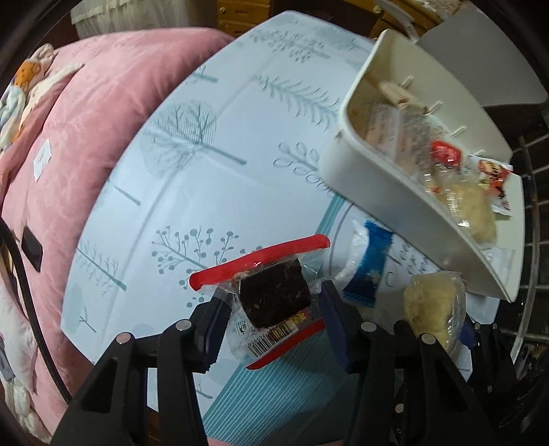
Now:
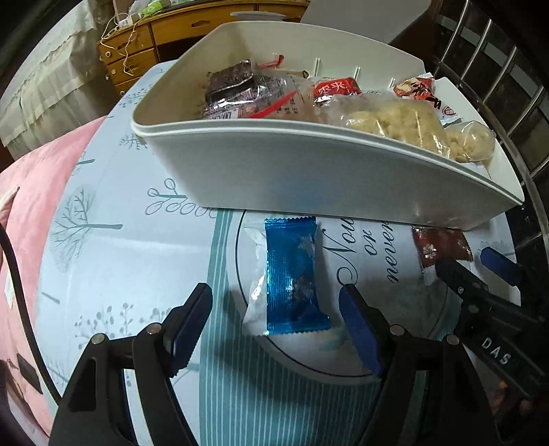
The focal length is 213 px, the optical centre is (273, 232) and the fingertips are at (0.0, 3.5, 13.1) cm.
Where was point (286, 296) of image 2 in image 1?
[364, 278]
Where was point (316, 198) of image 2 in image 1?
[398, 223]
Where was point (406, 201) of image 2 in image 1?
[444, 254]
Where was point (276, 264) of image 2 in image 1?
[368, 256]
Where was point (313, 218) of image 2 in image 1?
[392, 233]
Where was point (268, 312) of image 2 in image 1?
[349, 283]
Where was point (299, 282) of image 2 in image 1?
[374, 273]
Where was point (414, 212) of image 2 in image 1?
[444, 261]
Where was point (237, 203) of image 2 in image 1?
[352, 197]
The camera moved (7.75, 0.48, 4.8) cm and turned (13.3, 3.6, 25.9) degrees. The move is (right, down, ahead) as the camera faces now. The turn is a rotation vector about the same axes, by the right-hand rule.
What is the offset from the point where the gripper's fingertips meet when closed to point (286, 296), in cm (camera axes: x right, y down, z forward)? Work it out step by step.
In image 1: (364, 278)
Lens distortion: too large to triangulate
Depth ~ 11.5 cm
Right of the camera = (x - centre x) * depth / focal length = (286 - 273) * 11.5 / 213 = 0.7 cm
Down from the camera = (y - centre y) * depth / focal length = (296 - 232) * 11.5 / 213 = 3.5 cm
Offset = (right, down, depth) - fingertips = (0.7, 3.5, 11.5) - (0.0, 3.5, 13.1) = (0.7, 0.0, -1.6) cm
Would closing now pinch that exact spot? yes
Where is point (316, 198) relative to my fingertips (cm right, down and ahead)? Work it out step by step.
In image 1: (398, 223)
Lens distortion: too large to triangulate
Depth ~ 13.2 cm
Right of the camera = (x - centre x) * depth / focal length = (316 - 273) * 13.2 / 213 = 2.7 cm
Down from the camera = (y - centre y) * depth / focal length = (198 - 232) * 13.2 / 213 = -2.1 cm
Offset = (right, down, depth) - fingertips = (2.7, -2.1, 13.2) - (0.0, 3.5, 13.1) = (2.7, -5.6, 0.1) cm
Would closing now pinch that exact spot? no
